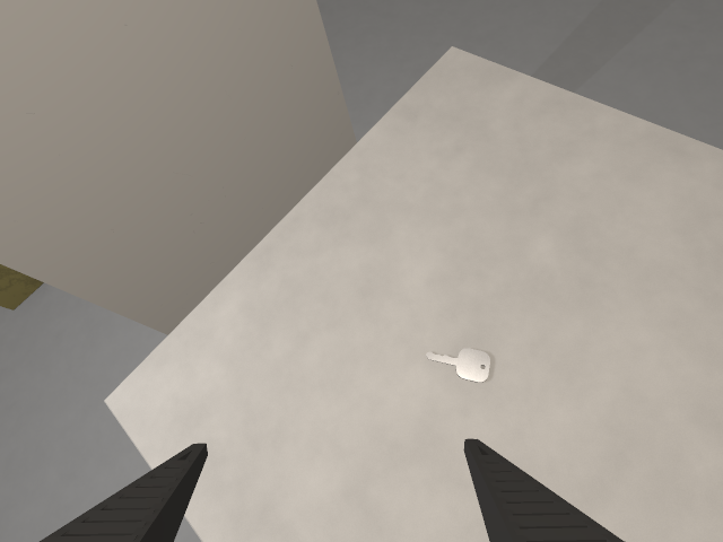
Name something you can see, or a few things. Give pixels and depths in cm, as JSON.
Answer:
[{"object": "key", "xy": [467, 364], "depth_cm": 33.8}]

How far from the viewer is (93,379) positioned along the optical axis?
1.342 m

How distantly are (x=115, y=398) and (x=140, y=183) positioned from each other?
0.330 meters

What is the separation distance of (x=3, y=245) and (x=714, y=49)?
6.839 feet

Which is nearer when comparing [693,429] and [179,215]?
[693,429]

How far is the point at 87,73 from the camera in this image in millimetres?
461

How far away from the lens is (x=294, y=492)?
325 millimetres

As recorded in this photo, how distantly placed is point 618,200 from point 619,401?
18.6cm

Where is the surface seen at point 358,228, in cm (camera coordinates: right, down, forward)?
(-0.3, -4.5, 41.8)

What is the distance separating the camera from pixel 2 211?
0.475m

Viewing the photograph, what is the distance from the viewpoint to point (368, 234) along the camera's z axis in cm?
41.3

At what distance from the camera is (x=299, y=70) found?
2.254ft

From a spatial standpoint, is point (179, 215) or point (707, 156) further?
point (179, 215)

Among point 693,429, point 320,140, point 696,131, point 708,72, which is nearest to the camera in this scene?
point 693,429

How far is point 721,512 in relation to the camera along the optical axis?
0.886 ft

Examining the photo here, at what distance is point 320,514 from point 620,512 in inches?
8.65

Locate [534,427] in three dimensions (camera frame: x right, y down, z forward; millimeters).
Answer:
(136, 123, 312)

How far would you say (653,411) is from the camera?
301 mm
